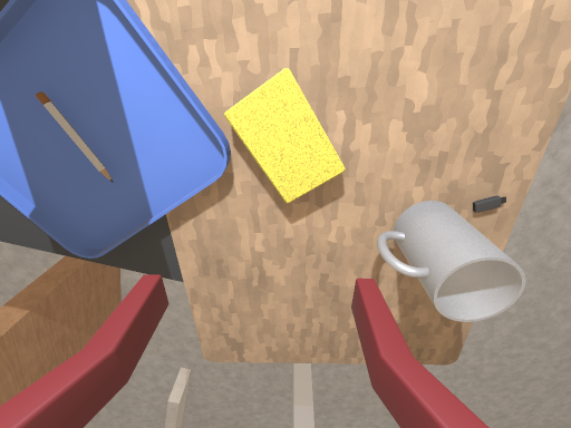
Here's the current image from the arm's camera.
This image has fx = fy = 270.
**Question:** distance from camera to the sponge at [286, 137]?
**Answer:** It's roughly 0.267 metres from the lens.

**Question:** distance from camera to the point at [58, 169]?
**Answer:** Somewhere near 0.313 metres.

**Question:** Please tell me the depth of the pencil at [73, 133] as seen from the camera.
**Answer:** It's 0.286 metres away.

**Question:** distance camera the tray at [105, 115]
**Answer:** About 0.283 metres from the camera.

